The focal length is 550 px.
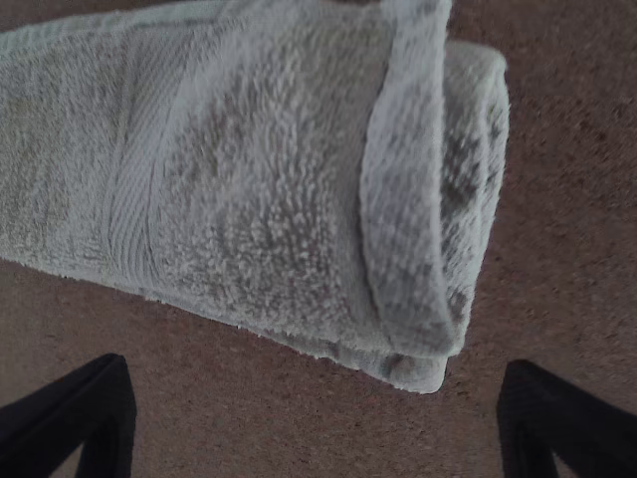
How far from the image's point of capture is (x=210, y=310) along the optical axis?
126 mm

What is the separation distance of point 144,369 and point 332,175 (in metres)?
0.120

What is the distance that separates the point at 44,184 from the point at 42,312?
0.071 meters

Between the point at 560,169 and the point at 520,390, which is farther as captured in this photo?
the point at 560,169

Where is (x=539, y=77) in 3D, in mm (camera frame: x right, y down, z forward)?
(52, -42, 118)

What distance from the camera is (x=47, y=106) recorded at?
14.8cm

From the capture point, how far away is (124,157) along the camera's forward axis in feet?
0.433

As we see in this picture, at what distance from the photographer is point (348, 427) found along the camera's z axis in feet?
0.512

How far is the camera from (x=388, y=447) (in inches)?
6.02

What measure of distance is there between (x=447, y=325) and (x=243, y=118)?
57mm

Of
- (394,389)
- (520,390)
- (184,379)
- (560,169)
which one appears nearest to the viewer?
(520,390)

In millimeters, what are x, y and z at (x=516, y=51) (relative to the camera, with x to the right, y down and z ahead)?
(47, -49, 119)

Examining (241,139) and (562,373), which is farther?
(562,373)

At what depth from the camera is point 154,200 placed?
0.122m

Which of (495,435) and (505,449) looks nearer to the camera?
(505,449)

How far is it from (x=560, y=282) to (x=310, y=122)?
0.242 feet

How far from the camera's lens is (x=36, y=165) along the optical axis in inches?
6.12

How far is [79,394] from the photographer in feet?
0.244

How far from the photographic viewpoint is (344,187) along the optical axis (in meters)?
0.097

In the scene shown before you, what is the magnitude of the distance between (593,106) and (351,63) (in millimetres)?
63

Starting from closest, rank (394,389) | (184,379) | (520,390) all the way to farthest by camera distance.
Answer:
(520,390) < (394,389) < (184,379)

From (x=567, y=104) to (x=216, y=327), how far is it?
0.120 meters

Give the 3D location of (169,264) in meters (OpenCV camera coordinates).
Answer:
(-0.036, 0.003, 0.122)
